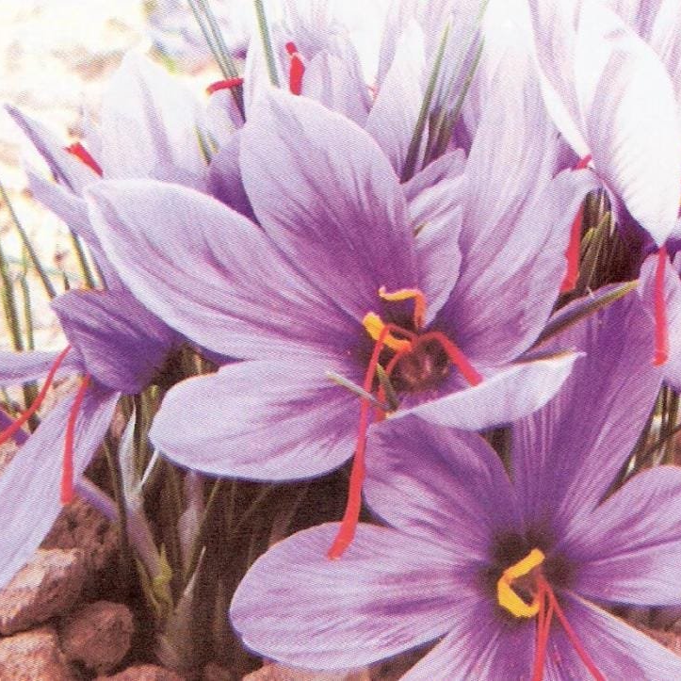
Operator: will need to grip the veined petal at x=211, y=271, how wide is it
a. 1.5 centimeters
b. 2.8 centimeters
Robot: a
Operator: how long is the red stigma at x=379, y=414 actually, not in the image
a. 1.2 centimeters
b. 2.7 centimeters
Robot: b
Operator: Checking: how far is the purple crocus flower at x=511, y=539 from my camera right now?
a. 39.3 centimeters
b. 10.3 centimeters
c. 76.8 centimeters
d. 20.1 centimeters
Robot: d
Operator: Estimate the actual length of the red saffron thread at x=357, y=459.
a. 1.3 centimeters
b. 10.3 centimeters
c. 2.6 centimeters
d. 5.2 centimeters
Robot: c
